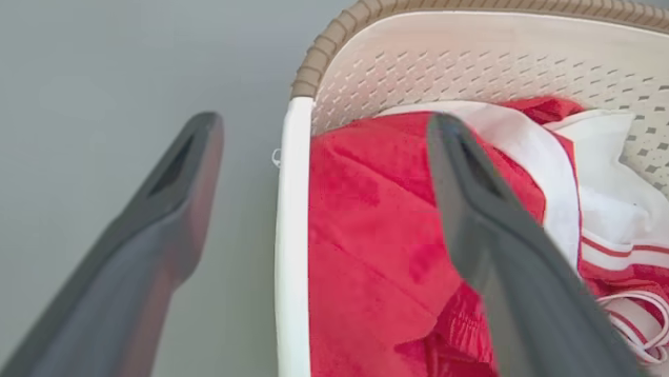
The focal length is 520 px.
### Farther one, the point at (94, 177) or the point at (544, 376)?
the point at (94, 177)

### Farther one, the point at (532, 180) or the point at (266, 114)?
the point at (266, 114)

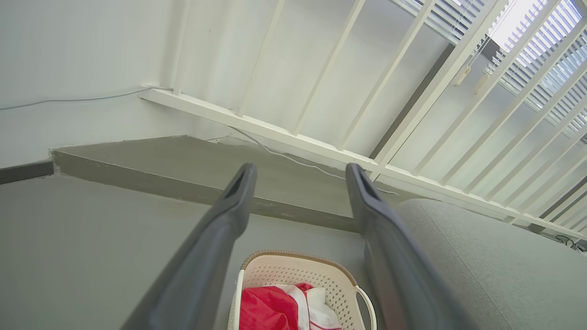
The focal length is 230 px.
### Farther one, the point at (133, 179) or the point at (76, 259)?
the point at (133, 179)

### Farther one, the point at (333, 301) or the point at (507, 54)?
the point at (507, 54)

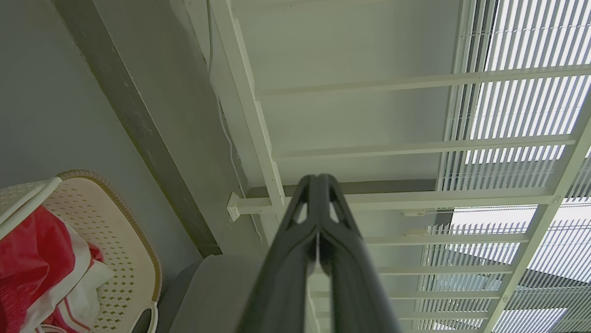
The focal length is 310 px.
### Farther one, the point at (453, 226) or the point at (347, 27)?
the point at (453, 226)

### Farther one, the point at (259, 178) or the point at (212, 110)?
the point at (259, 178)

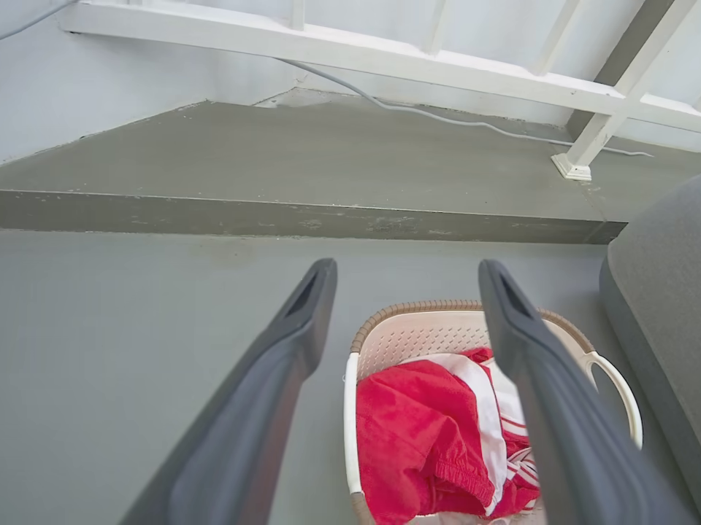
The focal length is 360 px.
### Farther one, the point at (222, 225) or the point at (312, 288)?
the point at (222, 225)

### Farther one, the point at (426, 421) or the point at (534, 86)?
the point at (534, 86)

